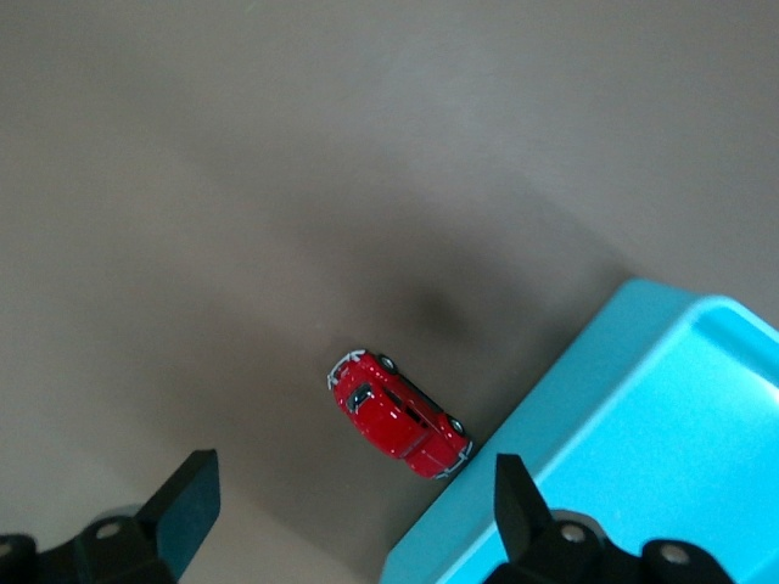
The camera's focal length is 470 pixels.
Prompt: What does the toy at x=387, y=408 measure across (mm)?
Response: 50 mm

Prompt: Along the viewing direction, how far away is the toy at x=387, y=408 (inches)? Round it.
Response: 12 in

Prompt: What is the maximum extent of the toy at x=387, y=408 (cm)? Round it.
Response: 12 cm

